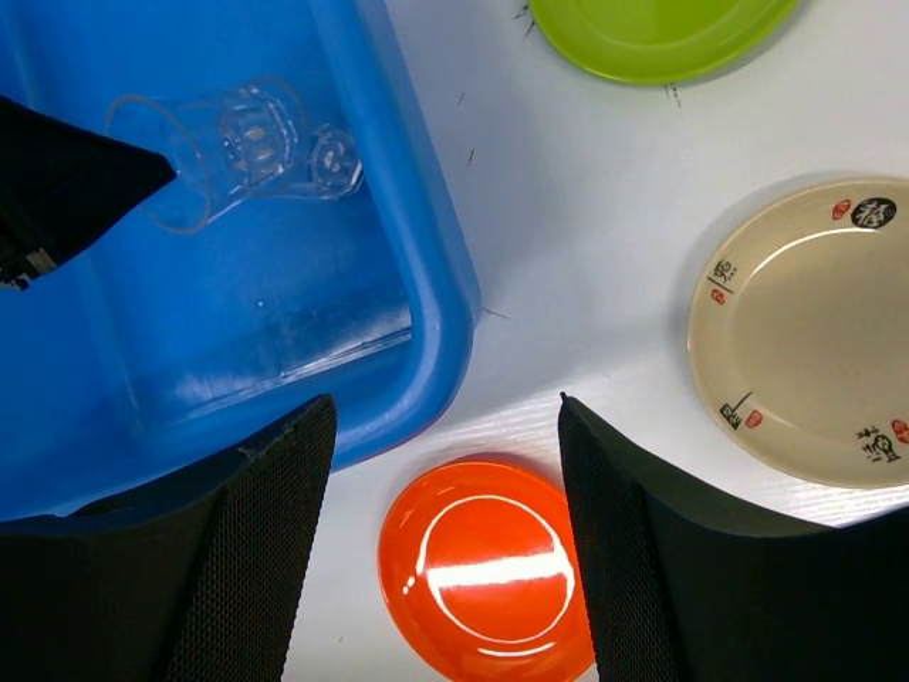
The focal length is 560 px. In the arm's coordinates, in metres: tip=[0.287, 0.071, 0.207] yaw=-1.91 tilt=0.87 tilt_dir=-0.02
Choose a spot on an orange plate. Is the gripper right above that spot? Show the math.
Orange plate: at (490, 576)
Where the gripper would land: (574, 351)
Offset right in the picture ~ -0.051 m
Offset up in the picture ~ -0.145 m
Picture right, in the arm's axes = (cos(yaw), sin(yaw)) = (cos(-1.91), sin(-1.91)) = (-0.333, -0.943)
Picture up, in the arm's axes = (-sin(yaw), cos(yaw)) = (0.943, -0.333)
Move = offset right * picture right + offset up * picture up = -0.051 * (-0.333, -0.943) + (-0.145) * (0.943, -0.333) = (-0.120, 0.096) m
Target = tip + move = (0.287, 0.071) + (-0.120, 0.096) = (0.167, 0.167) m
Length of the move = sqrt((-0.120)**2 + 0.096**2) = 0.154 m
Lined up (within 0.02 m)? 0.154 >= 0.02, so no
